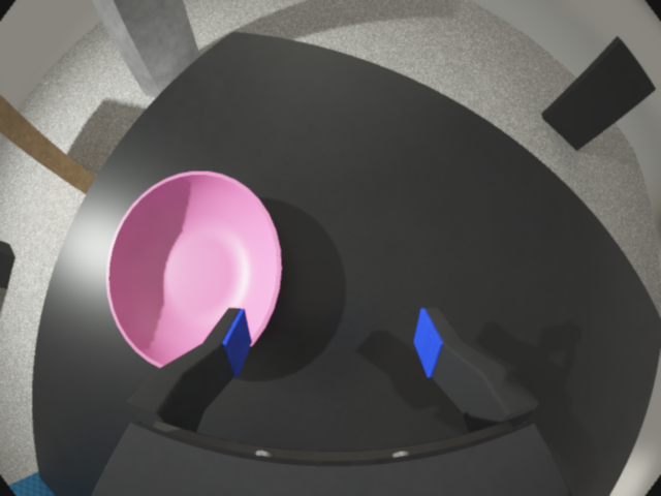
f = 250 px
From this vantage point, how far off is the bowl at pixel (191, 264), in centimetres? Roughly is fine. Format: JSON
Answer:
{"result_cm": 19}
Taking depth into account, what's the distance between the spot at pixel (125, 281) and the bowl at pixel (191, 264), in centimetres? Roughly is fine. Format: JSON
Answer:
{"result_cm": 6}
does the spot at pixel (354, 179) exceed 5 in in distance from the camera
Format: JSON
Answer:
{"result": true}
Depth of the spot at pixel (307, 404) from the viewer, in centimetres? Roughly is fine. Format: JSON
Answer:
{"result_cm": 17}
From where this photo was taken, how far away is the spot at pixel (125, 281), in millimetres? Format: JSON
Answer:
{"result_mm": 158}
